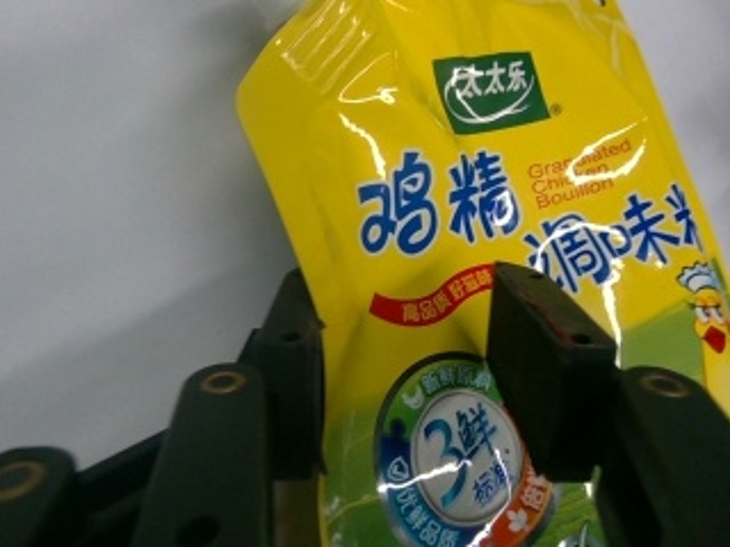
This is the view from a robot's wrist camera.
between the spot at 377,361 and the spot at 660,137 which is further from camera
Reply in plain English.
As for the spot at 377,361 and the spot at 660,137, the farther away is the spot at 660,137.
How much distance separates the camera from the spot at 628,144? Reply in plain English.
The depth of the spot at 628,144 is 13.2 centimeters.
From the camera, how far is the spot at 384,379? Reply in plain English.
The range from the camera to the spot at 384,379 is 9.2 centimeters.
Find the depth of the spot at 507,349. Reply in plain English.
Along the camera's viewing axis, the spot at 507,349 is 8.6 centimeters out.
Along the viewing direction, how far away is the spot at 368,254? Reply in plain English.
The spot at 368,254 is at a depth of 8.9 centimeters.
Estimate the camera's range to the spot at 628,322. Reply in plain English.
From the lens, the spot at 628,322 is about 10.4 centimeters away.
